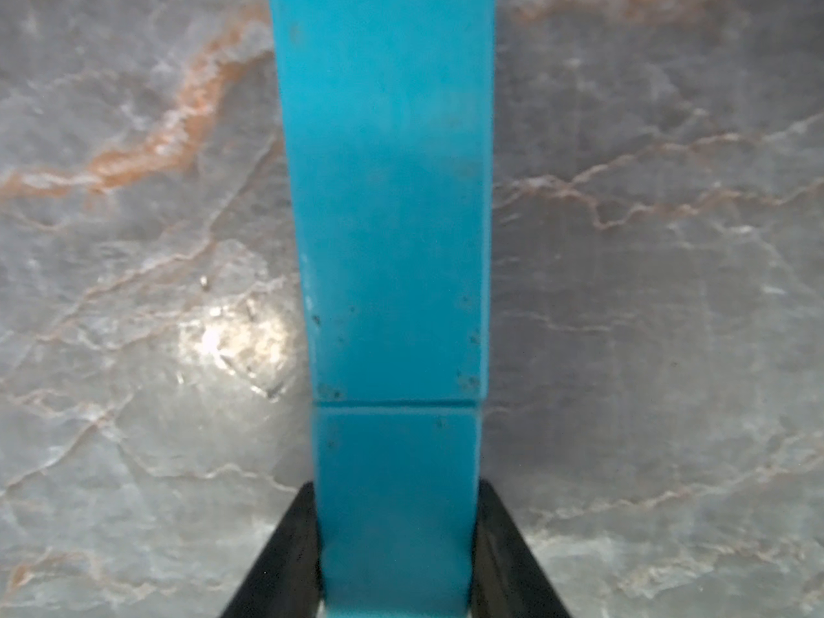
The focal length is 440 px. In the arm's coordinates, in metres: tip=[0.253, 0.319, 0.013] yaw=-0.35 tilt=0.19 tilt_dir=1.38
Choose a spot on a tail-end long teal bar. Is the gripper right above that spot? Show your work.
Tail-end long teal bar: at (394, 450)
Spot straight below the gripper: (393, 513)
Error right in the picture ≈ 0.000 m
Error up in the picture ≈ 0.024 m
Picture right, in the arm's axes = (cos(yaw), sin(yaw)) = (cos(-0.35), sin(-0.35)) = (0.939, -0.343)
Picture up, in the arm's axes = (-sin(yaw), cos(yaw)) = (0.343, 0.939)
Move = error right × picture right + error up × picture up = 0.000 × (0.939, -0.343) + 0.024 × (0.343, 0.939) = (0.008, 0.023) m
Target = tip + move = (0.253, 0.319) + (0.008, 0.023) = (0.261, 0.342) m
Distance to move = √(0.008² + 0.023²) = 0.024 m
Lined up (within 0.02 m)? 0.024 ≥ 0.02, so no
